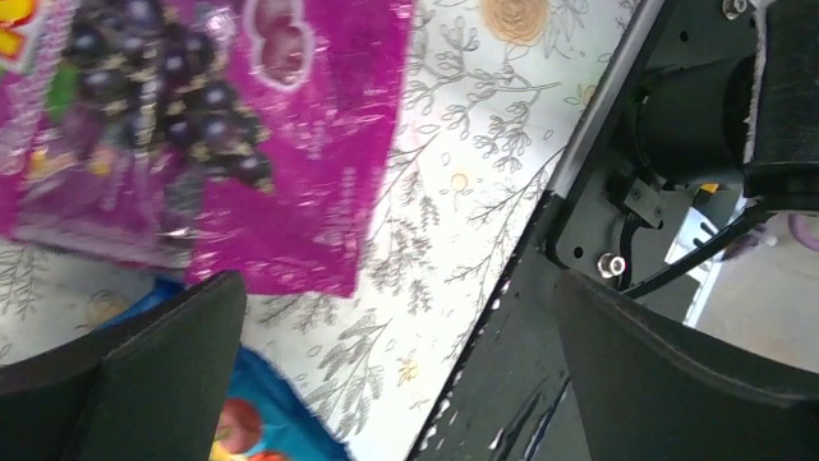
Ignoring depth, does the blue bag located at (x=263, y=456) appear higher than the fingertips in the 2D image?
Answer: no
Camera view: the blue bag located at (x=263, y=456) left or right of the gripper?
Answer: left
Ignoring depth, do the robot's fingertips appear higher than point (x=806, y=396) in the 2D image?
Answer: yes
